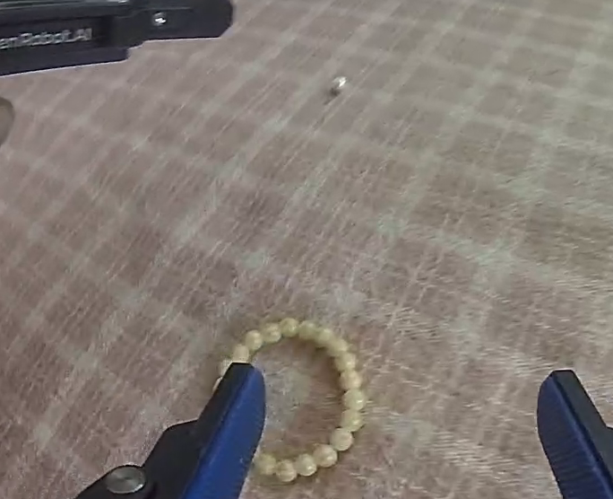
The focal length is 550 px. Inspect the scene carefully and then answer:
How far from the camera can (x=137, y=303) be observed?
9.68 inches

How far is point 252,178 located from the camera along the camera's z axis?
275 mm

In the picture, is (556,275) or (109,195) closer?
(556,275)

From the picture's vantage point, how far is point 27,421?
221 mm

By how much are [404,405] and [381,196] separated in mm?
99

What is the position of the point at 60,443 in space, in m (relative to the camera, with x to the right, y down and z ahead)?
(-0.108, 0.082, 0.211)

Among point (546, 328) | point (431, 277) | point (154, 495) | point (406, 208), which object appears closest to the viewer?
point (154, 495)

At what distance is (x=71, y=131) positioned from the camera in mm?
346

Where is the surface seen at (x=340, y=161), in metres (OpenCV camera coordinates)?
(0.016, -0.043, 0.268)

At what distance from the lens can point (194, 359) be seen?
0.221 m

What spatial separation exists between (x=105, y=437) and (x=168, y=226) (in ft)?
0.353

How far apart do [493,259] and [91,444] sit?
7.18 inches

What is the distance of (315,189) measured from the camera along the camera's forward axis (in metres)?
0.260

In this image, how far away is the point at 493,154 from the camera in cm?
24.8

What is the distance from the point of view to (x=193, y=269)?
24.9 centimetres

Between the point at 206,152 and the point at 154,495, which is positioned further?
the point at 206,152

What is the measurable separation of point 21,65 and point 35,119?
0.278m

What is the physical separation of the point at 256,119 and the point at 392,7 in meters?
0.135

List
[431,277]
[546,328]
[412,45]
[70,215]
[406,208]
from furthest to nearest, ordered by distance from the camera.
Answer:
[412,45]
[70,215]
[406,208]
[431,277]
[546,328]

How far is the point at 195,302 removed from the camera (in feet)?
0.779

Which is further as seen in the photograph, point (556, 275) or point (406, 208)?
point (406, 208)

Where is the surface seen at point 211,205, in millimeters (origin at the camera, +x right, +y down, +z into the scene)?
(-48, -22, 271)

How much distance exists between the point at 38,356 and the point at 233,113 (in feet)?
0.560
